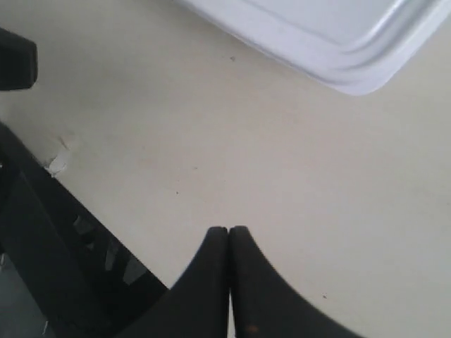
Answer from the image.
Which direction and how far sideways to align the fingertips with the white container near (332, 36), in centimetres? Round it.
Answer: 5 right
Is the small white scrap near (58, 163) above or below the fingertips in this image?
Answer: above
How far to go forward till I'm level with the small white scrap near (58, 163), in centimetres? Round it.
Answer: 26
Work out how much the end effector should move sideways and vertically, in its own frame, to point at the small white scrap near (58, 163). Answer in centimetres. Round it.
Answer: 18 left and 7 down
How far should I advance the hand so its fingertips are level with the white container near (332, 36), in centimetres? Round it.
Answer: 7
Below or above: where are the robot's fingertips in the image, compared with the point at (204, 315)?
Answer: above
